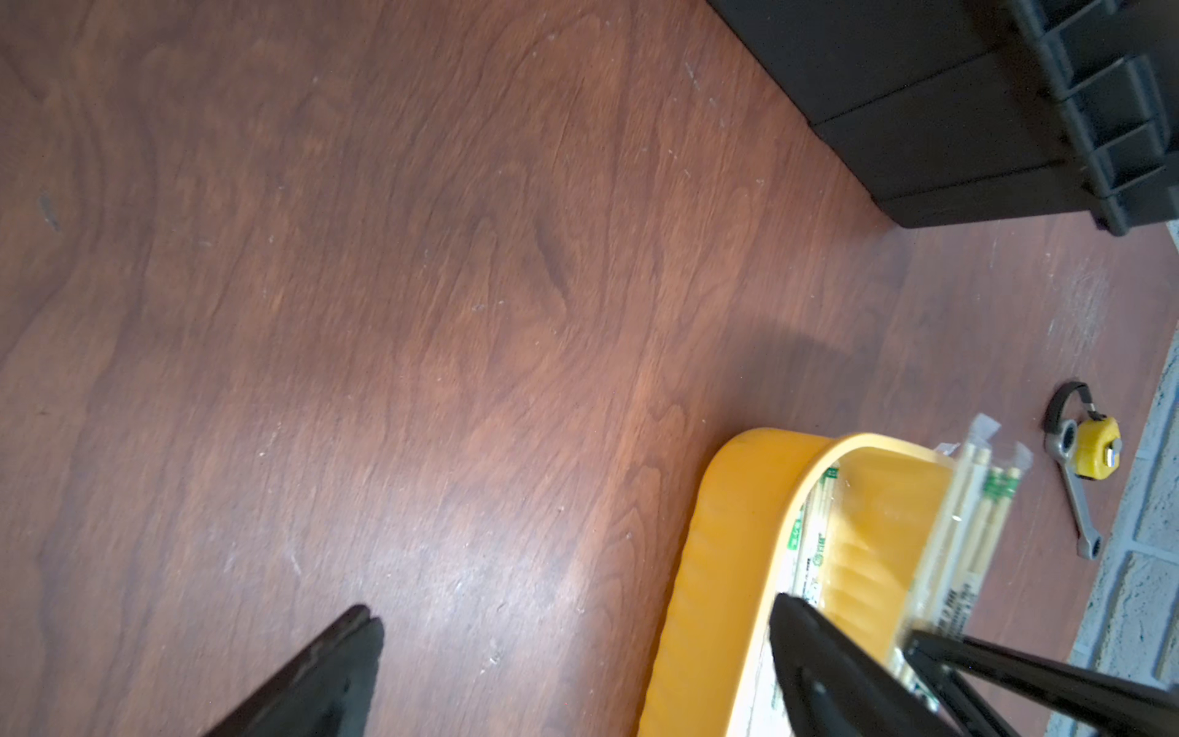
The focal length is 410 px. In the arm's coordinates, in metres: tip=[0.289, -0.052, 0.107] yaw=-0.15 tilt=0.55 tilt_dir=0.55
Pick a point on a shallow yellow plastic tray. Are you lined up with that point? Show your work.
Shallow yellow plastic tray: pixel (767, 467)
Going straight down, the gripper lands at: (488, 472)
Gap right in the image: about 0.128 m
Gap up in the image: about -0.006 m
Image right, in the arm's axes = (cos(yaw), sin(yaw)) = (cos(-0.15), sin(-0.15)) = (0.989, -0.149)
Image up, in the arm's axes = (-sin(yaw), cos(yaw)) = (0.149, 0.989)
Move = gap right * image right + gap up * image up = 0.128 * (0.989, -0.149) + (-0.006) * (0.149, 0.989) = (0.126, -0.025) m
Target = tip + move = (0.289, -0.052) + (0.126, -0.025) = (0.415, -0.077) m
Length of the move = sqrt(0.126^2 + (-0.025)^2) = 0.128 m
Lined up (within 0.02 m)? 0.128 >= 0.02, so no
